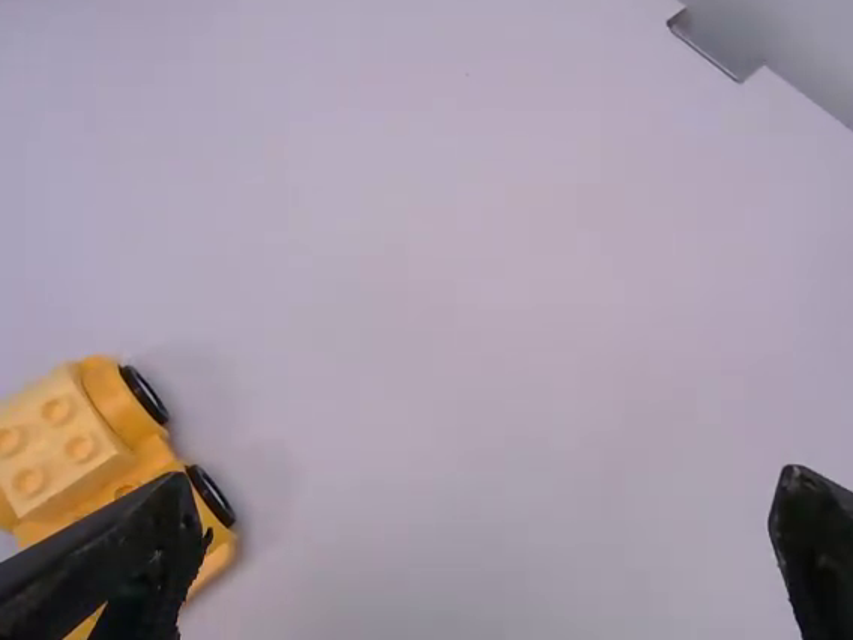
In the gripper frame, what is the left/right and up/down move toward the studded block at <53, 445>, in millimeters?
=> left 140 and down 56
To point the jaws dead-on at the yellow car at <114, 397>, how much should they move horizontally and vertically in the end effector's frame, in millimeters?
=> left 130 and down 52
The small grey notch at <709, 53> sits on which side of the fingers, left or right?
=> right
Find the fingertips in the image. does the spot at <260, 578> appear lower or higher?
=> lower
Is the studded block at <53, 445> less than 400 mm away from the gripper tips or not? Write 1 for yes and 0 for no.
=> 1
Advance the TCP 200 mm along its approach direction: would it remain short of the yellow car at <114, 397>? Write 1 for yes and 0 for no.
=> 0
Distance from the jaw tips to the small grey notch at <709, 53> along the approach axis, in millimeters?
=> 339
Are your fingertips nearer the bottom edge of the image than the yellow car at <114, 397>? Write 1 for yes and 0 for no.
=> 1
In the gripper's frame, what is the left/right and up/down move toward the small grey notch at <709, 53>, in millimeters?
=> right 145 and up 43
